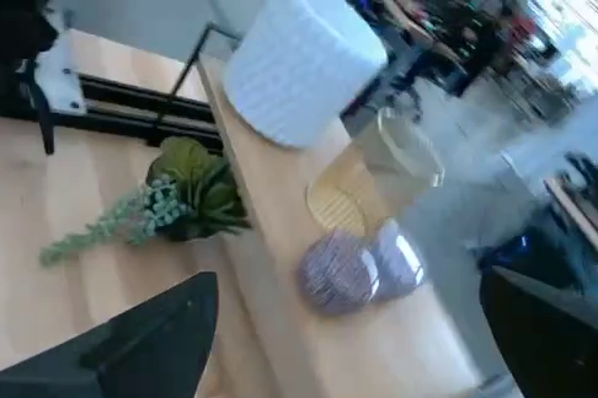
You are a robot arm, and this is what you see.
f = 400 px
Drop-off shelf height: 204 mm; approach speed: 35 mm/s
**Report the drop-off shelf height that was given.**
The drop-off shelf height is 204 mm.

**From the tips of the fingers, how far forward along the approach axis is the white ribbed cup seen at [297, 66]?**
0.281 m more.

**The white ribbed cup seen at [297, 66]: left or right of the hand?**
Left, judging by the image.

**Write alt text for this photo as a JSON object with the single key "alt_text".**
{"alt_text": "A tilted, blurry view past dark gripper fingers of a wooden ledge holding a white textured pot, a clear yellowish cup and a round purplish object, with green plants beside it."}

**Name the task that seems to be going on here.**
Handling items on a wooden shelf

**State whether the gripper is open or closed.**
The gripper is open.

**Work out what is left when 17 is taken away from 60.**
Forty-three

